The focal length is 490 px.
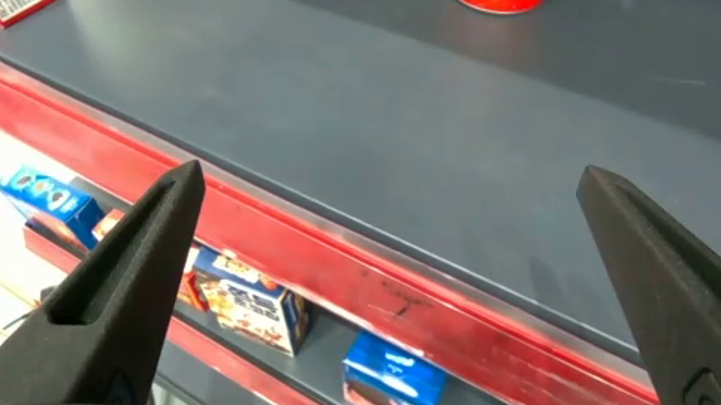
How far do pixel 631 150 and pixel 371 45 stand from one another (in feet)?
0.439

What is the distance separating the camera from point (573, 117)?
22.4cm

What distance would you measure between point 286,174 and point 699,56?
8.60 inches

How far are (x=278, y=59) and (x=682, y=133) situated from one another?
194 mm

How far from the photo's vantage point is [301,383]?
0.492 metres

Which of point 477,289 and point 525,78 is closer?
point 477,289

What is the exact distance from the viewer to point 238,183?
0.690 ft

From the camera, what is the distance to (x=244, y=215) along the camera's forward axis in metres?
0.220

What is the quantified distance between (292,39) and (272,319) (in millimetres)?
288

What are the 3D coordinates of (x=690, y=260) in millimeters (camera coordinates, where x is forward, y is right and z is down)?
(91, 61, 11)

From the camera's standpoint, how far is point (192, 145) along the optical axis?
0.217 m

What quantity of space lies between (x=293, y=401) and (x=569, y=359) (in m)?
0.401

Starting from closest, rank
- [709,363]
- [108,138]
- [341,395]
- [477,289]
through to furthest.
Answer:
[709,363]
[477,289]
[108,138]
[341,395]

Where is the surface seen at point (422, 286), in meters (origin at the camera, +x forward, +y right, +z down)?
(0.187, 0.024, 0.032)

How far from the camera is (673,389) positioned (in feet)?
0.285

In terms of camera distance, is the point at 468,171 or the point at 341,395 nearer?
the point at 468,171

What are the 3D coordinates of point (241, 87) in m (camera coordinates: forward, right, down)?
(0.238, -0.058, -0.056)

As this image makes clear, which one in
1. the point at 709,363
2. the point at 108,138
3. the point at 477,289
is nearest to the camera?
the point at 709,363

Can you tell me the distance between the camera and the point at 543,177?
0.205 metres

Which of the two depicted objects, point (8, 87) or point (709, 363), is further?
point (8, 87)

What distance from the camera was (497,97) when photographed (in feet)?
0.758

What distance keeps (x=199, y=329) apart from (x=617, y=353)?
0.466 m

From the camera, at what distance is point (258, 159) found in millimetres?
212
